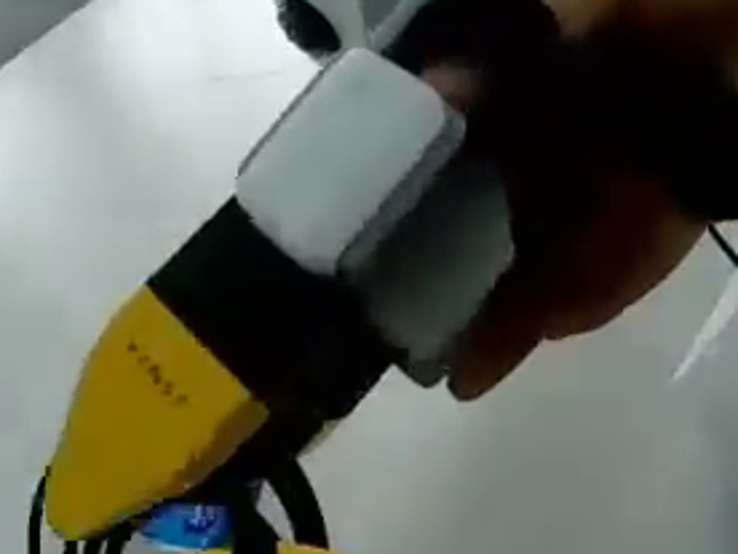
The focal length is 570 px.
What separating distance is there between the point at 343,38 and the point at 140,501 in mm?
123

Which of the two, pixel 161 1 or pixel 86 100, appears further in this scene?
pixel 161 1

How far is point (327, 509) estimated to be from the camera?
226 millimetres

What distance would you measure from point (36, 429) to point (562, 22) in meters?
0.323

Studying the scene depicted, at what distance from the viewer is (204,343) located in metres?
0.075

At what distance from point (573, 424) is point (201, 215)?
287 mm

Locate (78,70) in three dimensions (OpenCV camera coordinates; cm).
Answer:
(-43.2, -32.7, 74.4)

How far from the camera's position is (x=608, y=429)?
0.229 meters

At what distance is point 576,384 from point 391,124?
0.209 m

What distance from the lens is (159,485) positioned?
2.84 inches

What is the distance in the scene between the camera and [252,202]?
0.250 feet

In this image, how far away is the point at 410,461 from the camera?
236mm

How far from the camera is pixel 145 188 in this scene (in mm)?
437

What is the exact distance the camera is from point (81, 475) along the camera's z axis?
74 millimetres

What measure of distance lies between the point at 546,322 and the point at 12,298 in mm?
397

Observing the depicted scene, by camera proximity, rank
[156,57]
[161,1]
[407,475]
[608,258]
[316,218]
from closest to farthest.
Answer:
[316,218] < [608,258] < [407,475] < [156,57] < [161,1]

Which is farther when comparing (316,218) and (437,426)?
(437,426)

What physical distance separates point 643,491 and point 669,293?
113mm

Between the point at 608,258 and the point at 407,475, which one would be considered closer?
the point at 608,258

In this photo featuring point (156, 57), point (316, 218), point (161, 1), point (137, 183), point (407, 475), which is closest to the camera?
point (316, 218)

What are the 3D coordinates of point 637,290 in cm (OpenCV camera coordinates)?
(6.6, 0.3, 12.7)

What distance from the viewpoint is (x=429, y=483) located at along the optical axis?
0.228 m

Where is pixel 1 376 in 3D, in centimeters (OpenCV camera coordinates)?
(-24.2, 6.6, 31.3)
